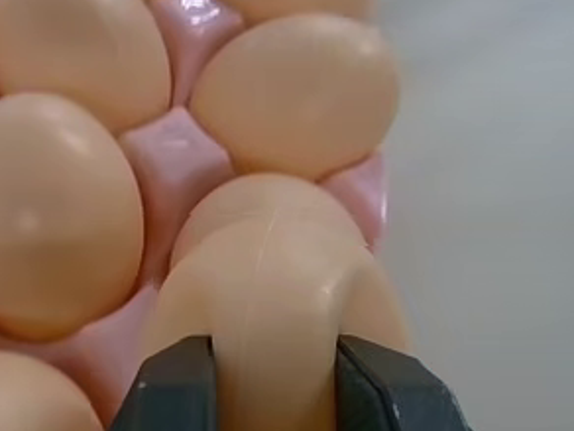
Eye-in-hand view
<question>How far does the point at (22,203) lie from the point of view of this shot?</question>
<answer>It's roughly 14 cm from the lens.</answer>
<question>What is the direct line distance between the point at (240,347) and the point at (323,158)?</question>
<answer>About 9 cm.</answer>
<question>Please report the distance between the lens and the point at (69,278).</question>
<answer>14 cm.</answer>
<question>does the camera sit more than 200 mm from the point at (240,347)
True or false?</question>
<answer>false</answer>
